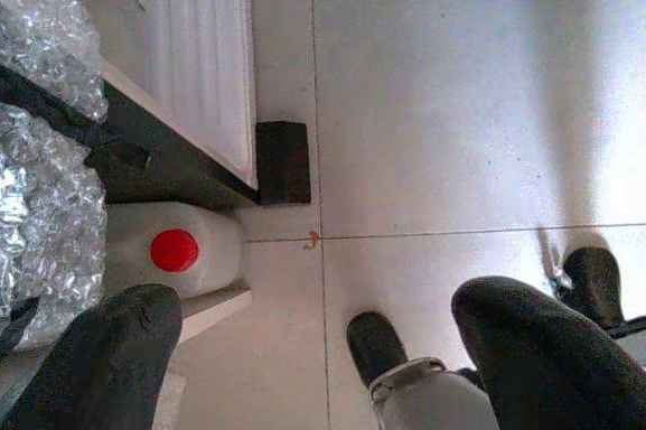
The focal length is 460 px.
### width check, the red cap vs 3 centimeters: is it wider
Return a boolean.
true

